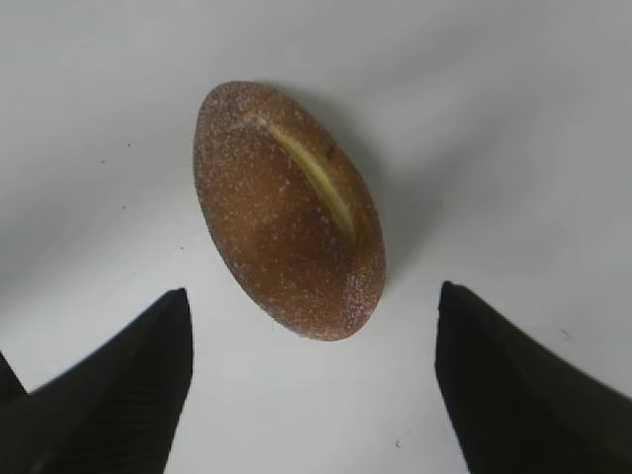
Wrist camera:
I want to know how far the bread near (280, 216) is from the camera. Close to 0.171m.
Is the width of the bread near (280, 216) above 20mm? Yep
